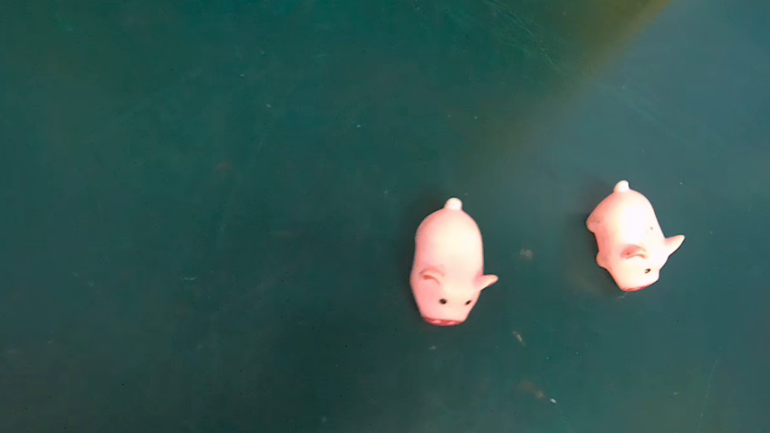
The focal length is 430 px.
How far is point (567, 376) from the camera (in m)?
0.205
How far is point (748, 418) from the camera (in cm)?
22.6
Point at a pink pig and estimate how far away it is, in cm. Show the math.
Location: (446, 274)
Edge pixels: (428, 216), (467, 315)
Apparent size = sqrt((467 - 428)^2 + (315 - 216)^2) = 106 px
Physical size ≈ 4.3 cm
Depth = focal length * physical size / apparent size = 430 * 4.3 / 106 = 17.4 cm
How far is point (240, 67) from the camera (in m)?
0.198
